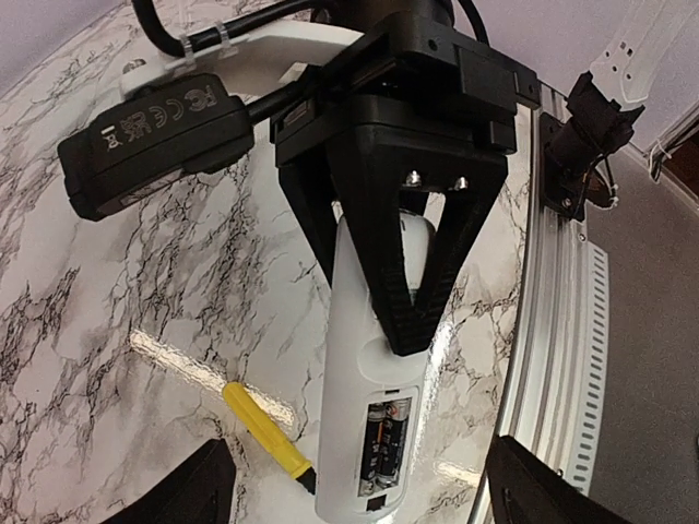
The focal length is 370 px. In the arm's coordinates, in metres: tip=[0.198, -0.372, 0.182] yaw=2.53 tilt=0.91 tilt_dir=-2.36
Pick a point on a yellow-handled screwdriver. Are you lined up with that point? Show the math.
Yellow-handled screwdriver: at (265, 431)
Going straight down, the gripper lands at: (336, 455)
Offset right in the image ~ -0.031 m
Offset up in the image ~ 0.011 m
Image right, in the arm's axes = (cos(yaw), sin(yaw)) = (cos(2.53), sin(2.53)) = (-0.819, 0.574)
Image up, in the arm's axes = (-sin(yaw), cos(yaw)) = (-0.574, -0.819)
Move = offset right * image right + offset up * image up = -0.031 * (-0.819, 0.574) + 0.011 * (-0.574, -0.819) = (0.019, -0.027) m
New position = tip + move = (0.198, -0.372) + (0.019, -0.027) = (0.217, -0.399) m
Length of the move = sqrt(0.019**2 + (-0.027)**2) = 0.033 m
Lined up (within 0.02 m)? 0.033 >= 0.02, so no
